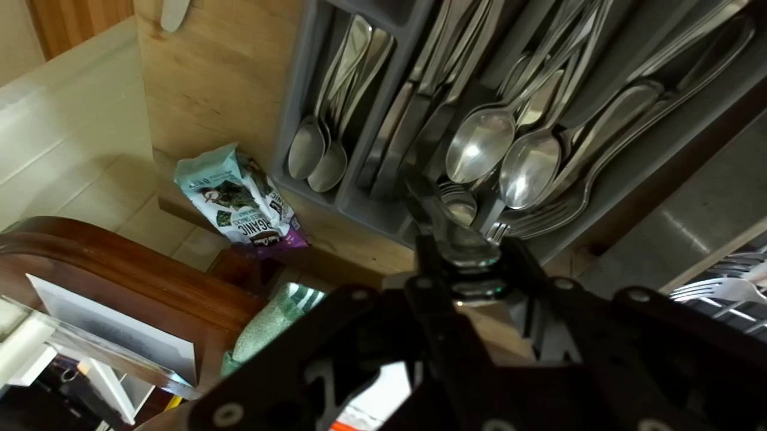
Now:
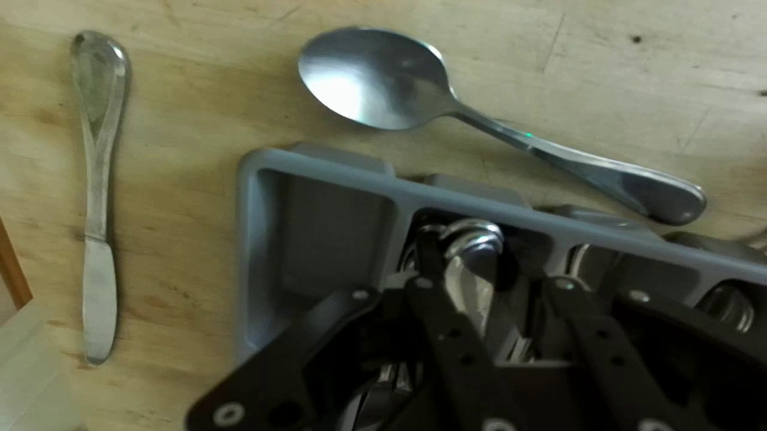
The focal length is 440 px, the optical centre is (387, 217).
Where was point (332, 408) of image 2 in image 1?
on the gripper
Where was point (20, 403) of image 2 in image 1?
[76, 122]
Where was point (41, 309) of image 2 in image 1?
out of view
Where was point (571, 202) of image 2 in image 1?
out of view
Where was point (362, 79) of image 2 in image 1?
out of view
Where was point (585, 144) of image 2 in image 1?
out of view
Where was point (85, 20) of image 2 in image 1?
out of view
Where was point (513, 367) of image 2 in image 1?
on the gripper
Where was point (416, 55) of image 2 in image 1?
out of view
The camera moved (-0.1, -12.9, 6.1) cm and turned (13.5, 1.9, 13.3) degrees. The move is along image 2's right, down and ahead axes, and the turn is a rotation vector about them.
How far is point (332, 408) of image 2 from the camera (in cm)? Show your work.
Same point in image 1: it moves with the camera, so can't triangulate
Estimated depth ≈ 10.5 cm
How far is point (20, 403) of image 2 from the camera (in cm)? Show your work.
Same point in image 1: (76, 122)
Lens distortion: small
With the camera's turn undone = (76, 122) rotated by (-13.5, -1.9, -13.3) degrees = (53, 302)
Shift in y = 302 − 403 = -101 px
Pixels from centre = 302 − 217 = 85 px
Depth = (focal length × move down − pixels from centre × move ahead) / shift = (440 × (-12.9) − 85 × 6.1) / (-101) = (-5676 − 518.5) / (-101) = -6194.5 / (-101) = 61.3 cm
